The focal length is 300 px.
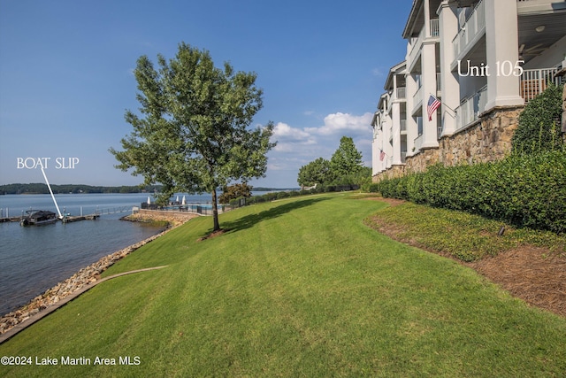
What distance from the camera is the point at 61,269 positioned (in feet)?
59.3

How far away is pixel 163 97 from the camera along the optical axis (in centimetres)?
1500

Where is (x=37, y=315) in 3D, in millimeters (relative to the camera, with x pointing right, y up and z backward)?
(-6738, -3472, -8219)

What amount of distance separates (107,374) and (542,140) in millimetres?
10949

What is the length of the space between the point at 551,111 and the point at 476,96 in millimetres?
4282

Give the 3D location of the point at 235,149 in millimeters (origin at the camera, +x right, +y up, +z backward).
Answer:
(-2336, 1965, -14781)

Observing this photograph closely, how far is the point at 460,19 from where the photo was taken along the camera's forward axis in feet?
46.4

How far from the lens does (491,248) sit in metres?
5.81

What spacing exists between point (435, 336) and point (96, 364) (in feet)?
16.3

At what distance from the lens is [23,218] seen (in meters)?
49.0

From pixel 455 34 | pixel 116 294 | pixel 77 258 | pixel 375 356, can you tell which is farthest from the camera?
pixel 77 258

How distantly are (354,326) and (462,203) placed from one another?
6.02 m

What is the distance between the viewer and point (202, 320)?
528cm

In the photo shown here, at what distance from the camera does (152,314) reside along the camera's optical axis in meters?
6.06

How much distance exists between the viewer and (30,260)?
21.1 metres

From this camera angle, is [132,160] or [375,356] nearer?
[375,356]

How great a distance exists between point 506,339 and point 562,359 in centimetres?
49

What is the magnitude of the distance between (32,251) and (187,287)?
2512 centimetres

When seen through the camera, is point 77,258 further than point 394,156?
No

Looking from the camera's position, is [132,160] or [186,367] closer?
[186,367]

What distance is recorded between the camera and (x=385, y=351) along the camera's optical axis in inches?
144

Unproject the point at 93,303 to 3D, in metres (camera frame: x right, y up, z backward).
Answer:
(-5.31, -3.19, -8.38)

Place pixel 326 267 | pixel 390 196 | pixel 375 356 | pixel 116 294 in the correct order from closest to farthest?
pixel 375 356 < pixel 326 267 < pixel 116 294 < pixel 390 196
